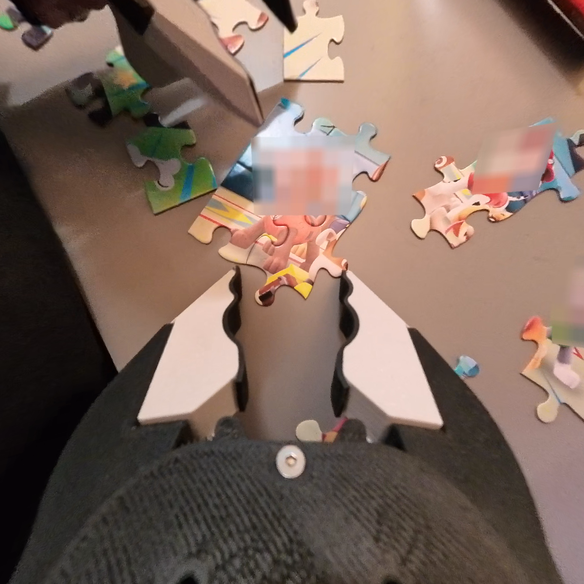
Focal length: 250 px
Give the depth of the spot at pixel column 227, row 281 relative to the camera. 12 cm
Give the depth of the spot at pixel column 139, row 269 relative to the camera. 16 cm
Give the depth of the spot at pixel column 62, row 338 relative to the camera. 13 cm
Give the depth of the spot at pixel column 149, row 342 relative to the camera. 8 cm
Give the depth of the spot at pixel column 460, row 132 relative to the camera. 17 cm
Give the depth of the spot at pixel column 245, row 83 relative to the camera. 13 cm
